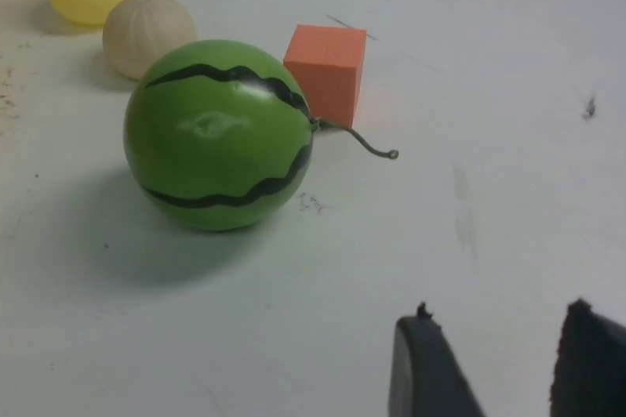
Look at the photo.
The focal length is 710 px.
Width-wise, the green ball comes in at 6.9 cm.
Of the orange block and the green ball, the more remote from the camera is the orange block.
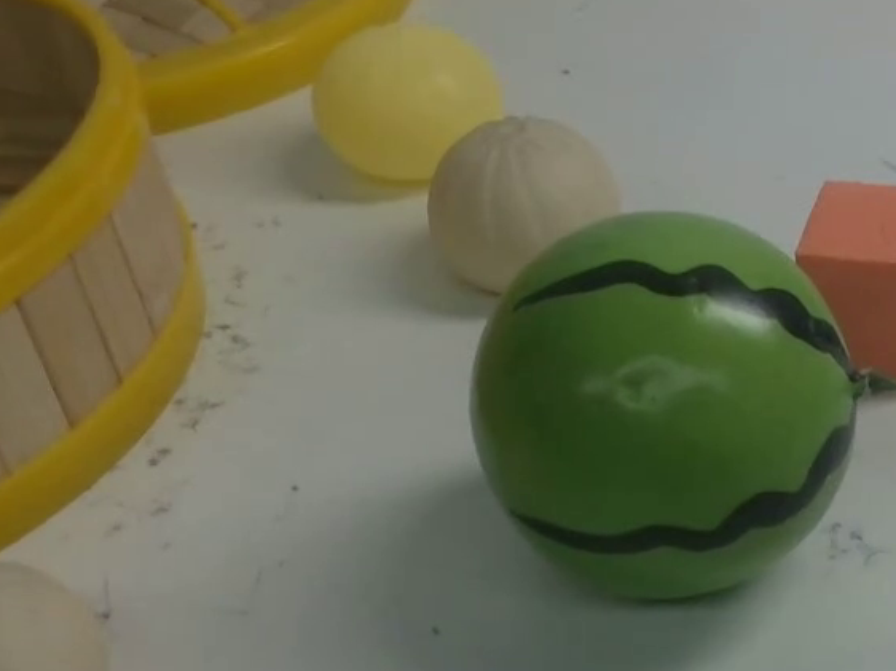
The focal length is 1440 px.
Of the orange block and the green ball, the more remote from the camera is the orange block.
